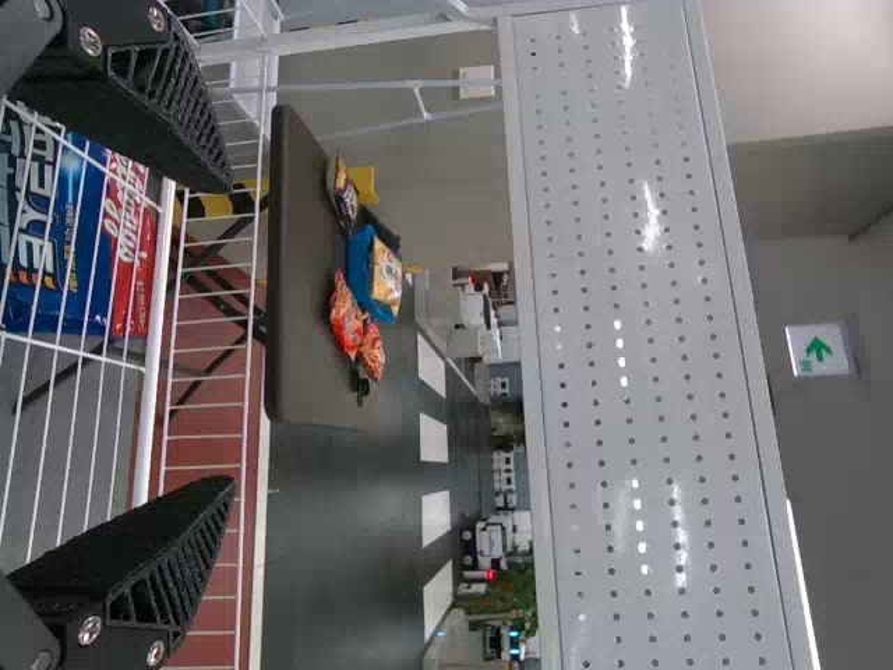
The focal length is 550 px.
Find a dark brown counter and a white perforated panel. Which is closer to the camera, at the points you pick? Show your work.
Dark brown counter: at (300, 279), depth ≈ 132.7 cm
White perforated panel: at (642, 337), depth ≈ 44.4 cm
Comparison: 44.4 < 132.7
Answer: white perforated panel
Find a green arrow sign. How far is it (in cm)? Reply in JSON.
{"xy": [819, 351], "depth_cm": 224.3}
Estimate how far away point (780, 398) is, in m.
2.39
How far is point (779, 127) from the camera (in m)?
1.60
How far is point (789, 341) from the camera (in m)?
2.36
